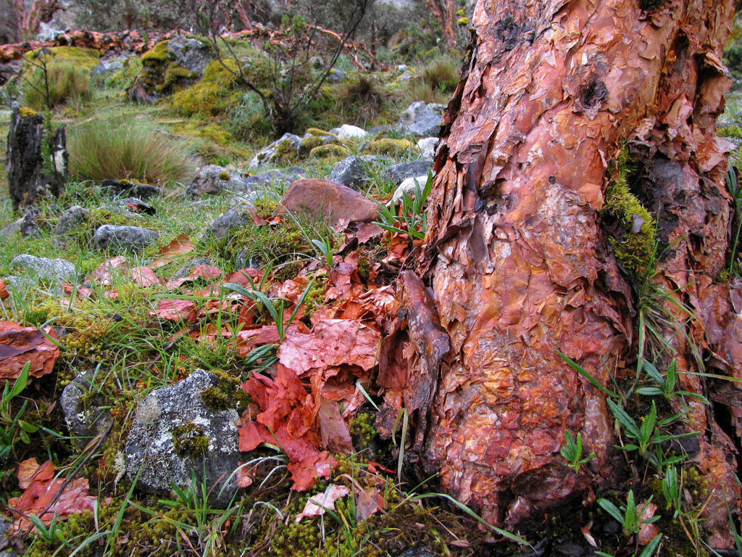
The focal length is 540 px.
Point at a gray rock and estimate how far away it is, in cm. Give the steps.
Position in the image: (164, 451)
Endpoints: (162, 387), (214, 504)
Size in pixels = √((214 - 162)² + (504 - 387)²) = 128 px
True size ≈ 24.8 cm
Distance from the camera = focal length · true size / size in pixels = 540 · 24.8 / 128 = 104.6 cm
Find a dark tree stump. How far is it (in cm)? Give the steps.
Position in the image: (32, 159)
Endpoints: (30, 109), (35, 200)
Size in pixels = √((35 - 30)² + (200 - 109)²) = 91 px
True size ≈ 39.9 cm
Distance from the camera = focal length · true size / size in pixels = 540 · 39.9 / 91 = 236.8 cm
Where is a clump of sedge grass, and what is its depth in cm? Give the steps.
Position in the image: (125, 153)
Endpoints: (67, 146), (189, 162)
Size in pixels = √((189 - 67)² + (162 - 146)²) = 123 px
True size ≈ 61.1 cm
Distance from the camera = focal length · true size / size in pixels = 540 · 61.1 / 123 = 268.2 cm
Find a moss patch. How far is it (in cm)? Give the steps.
Position in the image: (626, 216)
Endpoints: (619, 155), (640, 275)
Size in pixels = √((640 - 619)² + (275 - 155)²) = 122 px
True size ≈ 22.1 cm
Distance from the camera = focal length · true size / size in pixels = 540 · 22.1 / 122 = 97.8 cm
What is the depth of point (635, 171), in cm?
102.3
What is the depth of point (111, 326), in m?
1.220
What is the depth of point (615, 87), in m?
0.984
